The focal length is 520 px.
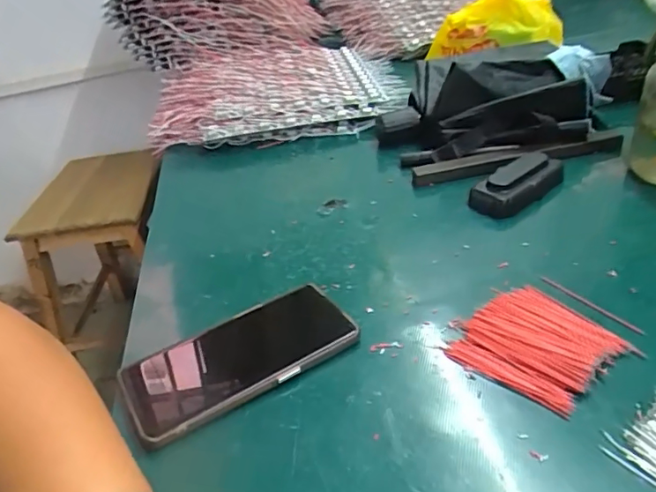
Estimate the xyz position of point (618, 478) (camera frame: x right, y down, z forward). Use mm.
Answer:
(157, 125, 280)

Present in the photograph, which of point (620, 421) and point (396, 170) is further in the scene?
point (396, 170)

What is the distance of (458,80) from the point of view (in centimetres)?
58.0

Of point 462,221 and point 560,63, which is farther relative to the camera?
point 560,63

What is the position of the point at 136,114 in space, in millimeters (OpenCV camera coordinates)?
(-427, -293, 1155)

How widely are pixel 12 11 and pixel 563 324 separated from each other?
134.6 cm

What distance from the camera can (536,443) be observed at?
301 millimetres

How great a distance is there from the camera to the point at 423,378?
0.35 metres

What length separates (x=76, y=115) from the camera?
1.27 m

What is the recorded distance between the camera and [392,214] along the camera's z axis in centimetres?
52.4

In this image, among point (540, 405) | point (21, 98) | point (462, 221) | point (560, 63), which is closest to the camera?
point (540, 405)

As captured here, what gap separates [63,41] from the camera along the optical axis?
117.5 cm

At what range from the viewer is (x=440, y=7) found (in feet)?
2.83

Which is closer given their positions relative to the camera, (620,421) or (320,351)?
(620,421)

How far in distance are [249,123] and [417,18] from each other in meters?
0.39

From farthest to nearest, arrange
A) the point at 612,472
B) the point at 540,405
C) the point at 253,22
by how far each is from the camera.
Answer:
1. the point at 253,22
2. the point at 540,405
3. the point at 612,472

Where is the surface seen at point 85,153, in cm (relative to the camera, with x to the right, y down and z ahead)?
(-61.3, -23.3, 131.0)

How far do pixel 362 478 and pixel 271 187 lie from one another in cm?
40.8

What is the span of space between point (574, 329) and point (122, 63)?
1084 mm

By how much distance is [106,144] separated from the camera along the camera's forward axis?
1.26 meters

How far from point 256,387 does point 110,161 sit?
1090 mm

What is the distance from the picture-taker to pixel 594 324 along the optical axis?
357 mm

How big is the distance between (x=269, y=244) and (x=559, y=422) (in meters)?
0.30
